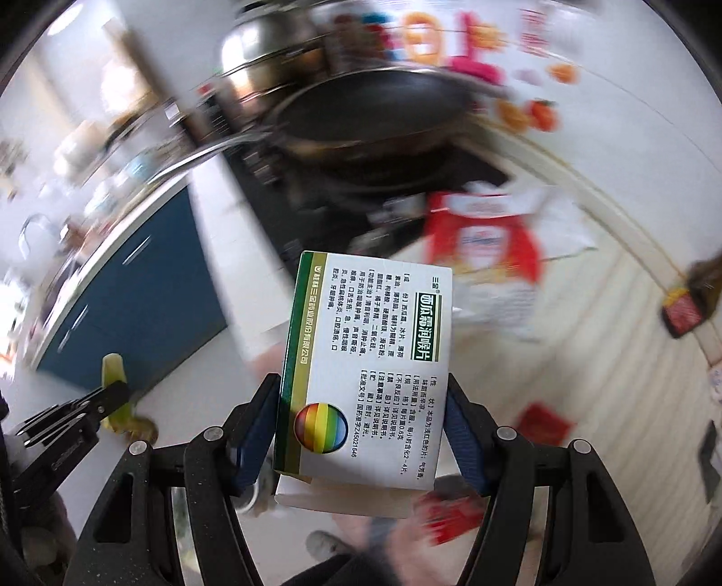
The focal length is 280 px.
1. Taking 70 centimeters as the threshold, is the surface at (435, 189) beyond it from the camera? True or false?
False
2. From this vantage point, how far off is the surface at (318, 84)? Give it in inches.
Approximately 15.1 inches
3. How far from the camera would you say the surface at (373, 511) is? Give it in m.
Approximately 0.104 meters
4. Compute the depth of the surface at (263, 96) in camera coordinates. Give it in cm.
Approximately 47.1 centimeters
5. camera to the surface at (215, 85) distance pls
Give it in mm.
Approximately 552 millimeters
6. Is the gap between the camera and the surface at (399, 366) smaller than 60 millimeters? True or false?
False
